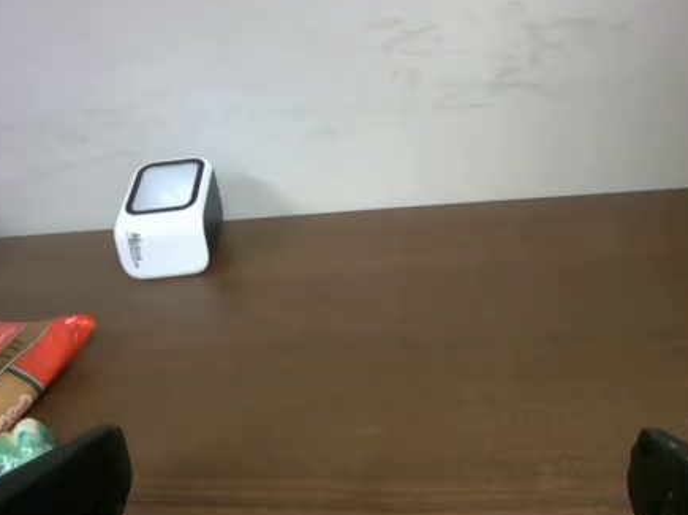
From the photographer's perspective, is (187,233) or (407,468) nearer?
(407,468)

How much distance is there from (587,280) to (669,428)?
0.559 feet

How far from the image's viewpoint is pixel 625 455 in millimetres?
278

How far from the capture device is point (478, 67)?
538 mm

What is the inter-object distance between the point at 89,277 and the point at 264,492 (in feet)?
1.23

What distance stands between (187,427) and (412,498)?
161 mm

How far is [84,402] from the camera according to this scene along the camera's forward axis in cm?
38.6

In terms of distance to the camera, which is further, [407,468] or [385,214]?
[385,214]

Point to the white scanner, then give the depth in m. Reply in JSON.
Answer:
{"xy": [168, 220], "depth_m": 0.522}

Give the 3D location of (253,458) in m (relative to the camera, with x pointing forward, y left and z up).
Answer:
(0.316, 0.055, -0.124)

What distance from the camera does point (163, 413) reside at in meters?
0.36

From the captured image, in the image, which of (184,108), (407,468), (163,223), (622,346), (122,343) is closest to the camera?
(407,468)

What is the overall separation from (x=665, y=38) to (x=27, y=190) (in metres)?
0.75

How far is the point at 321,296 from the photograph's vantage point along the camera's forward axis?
0.47 metres

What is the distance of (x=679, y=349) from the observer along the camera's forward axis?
345 millimetres

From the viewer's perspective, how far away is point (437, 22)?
1.712ft

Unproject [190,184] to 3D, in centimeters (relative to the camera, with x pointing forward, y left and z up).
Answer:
(56.0, 16.3, 7.8)

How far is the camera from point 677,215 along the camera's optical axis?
521 mm
